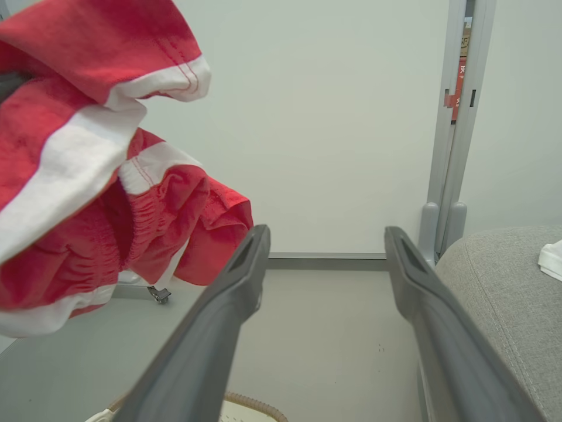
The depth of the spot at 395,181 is 67.2 cm.
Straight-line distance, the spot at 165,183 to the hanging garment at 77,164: 4.7 cm.
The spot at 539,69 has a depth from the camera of 49.8 cm.
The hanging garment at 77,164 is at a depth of 14.8 cm.
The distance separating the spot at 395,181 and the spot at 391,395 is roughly 45.6 cm.
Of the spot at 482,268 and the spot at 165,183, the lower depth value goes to the spot at 165,183.
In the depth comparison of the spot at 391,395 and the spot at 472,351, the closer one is the spot at 472,351.
